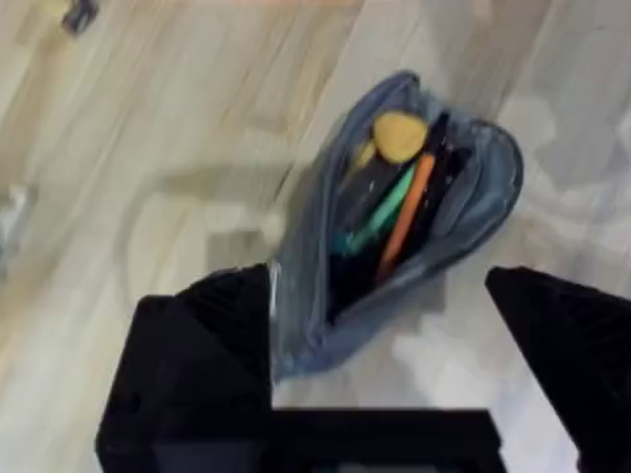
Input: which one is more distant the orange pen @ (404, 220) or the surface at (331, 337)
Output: The orange pen @ (404, 220).
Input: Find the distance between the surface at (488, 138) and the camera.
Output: About 342 millimetres.
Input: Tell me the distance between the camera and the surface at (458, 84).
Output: About 398 millimetres.
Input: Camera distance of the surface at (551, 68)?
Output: About 405 millimetres.
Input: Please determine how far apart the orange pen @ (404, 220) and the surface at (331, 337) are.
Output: About 105 millimetres.
